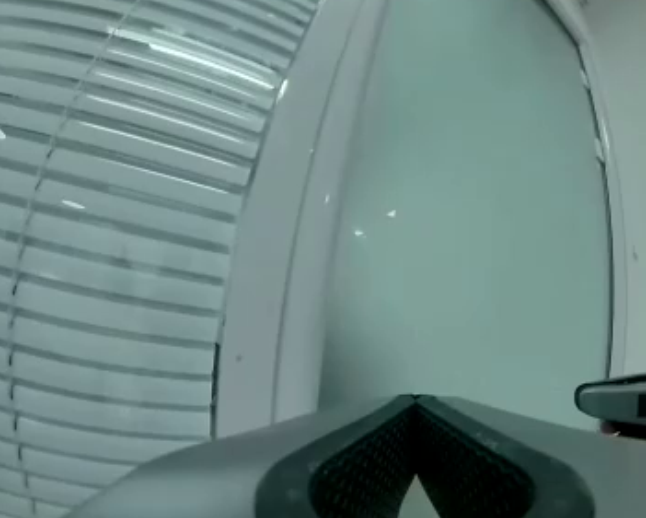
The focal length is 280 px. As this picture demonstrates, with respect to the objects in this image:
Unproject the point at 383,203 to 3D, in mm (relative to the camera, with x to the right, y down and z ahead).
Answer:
(66, -62, 301)

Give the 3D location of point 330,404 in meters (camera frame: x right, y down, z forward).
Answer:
(0.002, 0.143, 0.260)

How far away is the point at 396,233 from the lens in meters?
0.304

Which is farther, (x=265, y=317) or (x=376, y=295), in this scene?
(x=376, y=295)

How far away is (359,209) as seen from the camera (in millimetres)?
289

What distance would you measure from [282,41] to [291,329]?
23.8 centimetres

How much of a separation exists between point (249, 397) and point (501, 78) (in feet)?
2.124

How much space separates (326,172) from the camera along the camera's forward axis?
0.222m

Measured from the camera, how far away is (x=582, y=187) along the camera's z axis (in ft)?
1.709

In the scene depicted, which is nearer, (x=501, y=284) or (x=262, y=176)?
(x=262, y=176)

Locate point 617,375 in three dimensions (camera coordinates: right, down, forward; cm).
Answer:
(82.2, 35.1, 47.4)

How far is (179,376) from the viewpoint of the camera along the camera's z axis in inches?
6.96

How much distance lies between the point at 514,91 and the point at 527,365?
55.4 cm

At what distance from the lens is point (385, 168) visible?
30.4cm

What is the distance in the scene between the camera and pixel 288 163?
0.210 m

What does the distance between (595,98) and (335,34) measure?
1116 millimetres

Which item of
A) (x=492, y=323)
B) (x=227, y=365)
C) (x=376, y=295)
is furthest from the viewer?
(x=492, y=323)

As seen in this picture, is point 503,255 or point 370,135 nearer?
point 370,135

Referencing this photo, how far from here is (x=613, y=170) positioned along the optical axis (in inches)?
22.35

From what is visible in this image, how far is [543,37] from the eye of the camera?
1.794 feet

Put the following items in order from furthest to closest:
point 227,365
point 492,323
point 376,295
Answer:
point 492,323
point 376,295
point 227,365

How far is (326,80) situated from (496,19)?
59.2 centimetres

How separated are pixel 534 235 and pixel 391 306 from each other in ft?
1.131
